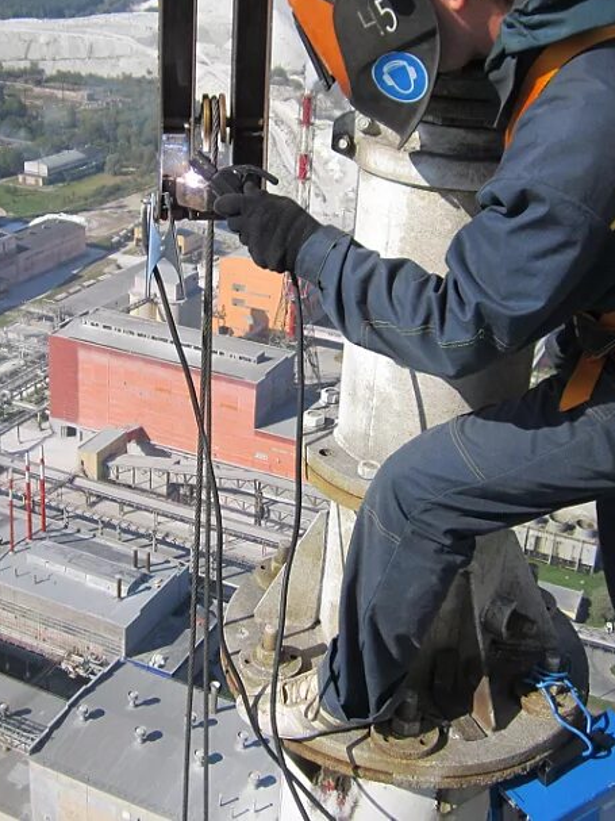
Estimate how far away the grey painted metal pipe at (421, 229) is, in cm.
125.6
